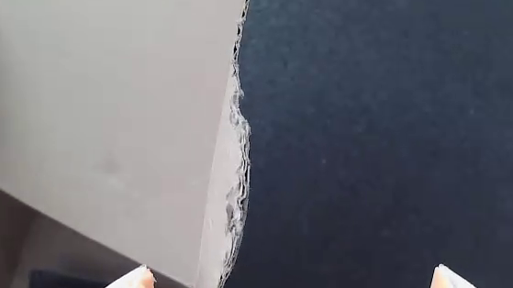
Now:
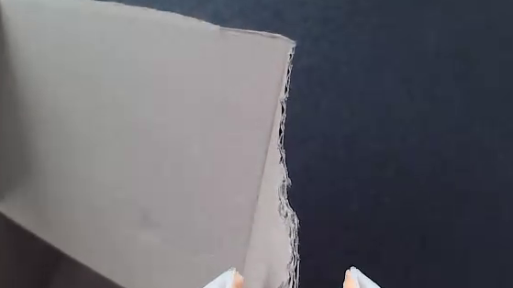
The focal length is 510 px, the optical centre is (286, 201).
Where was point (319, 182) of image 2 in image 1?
[292, 138]
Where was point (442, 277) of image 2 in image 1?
[420, 233]
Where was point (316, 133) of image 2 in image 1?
[289, 89]
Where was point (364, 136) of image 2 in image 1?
[338, 92]
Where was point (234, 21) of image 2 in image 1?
out of view
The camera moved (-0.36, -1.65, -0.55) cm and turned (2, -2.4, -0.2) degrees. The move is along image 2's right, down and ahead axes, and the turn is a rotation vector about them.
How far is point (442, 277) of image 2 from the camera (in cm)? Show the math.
Match in image 1: (420, 233)
Lens distortion: too large to triangulate
Estimated depth ≈ 28.7 cm
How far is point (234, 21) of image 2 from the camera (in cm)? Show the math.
Match in image 1: out of view, so can't triangulate
Estimated depth ≈ 37.0 cm
